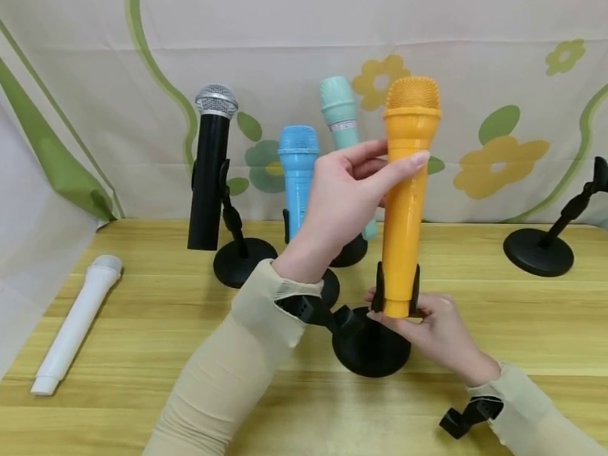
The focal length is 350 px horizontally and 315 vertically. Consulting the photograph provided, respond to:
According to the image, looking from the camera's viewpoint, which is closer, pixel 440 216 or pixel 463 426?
pixel 463 426

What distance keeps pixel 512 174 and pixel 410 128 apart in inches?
16.47

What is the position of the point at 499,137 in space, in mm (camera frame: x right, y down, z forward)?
(308, -158, 540)

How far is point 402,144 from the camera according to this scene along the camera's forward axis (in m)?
0.292

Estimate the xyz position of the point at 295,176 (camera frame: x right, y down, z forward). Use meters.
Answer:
(-0.009, -0.065, 0.400)

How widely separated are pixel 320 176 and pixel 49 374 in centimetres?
47.4

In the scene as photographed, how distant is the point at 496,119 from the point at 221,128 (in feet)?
1.312

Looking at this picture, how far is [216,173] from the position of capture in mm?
440

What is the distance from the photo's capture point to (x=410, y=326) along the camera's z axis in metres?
0.405

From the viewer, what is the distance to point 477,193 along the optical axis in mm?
630

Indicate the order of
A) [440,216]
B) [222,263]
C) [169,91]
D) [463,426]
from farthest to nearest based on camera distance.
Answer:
[440,216]
[222,263]
[169,91]
[463,426]

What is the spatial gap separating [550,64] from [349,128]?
0.941 feet

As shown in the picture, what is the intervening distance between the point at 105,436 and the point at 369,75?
1.983 ft

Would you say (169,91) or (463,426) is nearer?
(463,426)

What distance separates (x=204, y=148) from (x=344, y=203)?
0.777ft

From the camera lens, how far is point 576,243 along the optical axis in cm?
63.9

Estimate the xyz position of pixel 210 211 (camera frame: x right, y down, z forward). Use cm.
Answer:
(-11.5, -2.2, 43.8)

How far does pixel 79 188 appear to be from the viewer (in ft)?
2.000

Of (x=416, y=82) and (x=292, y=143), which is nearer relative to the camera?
(x=416, y=82)

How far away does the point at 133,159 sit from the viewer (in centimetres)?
63.0

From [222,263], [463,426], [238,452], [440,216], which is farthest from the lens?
[440,216]

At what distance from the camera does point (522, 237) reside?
0.638 m

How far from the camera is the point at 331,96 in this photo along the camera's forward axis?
0.436m
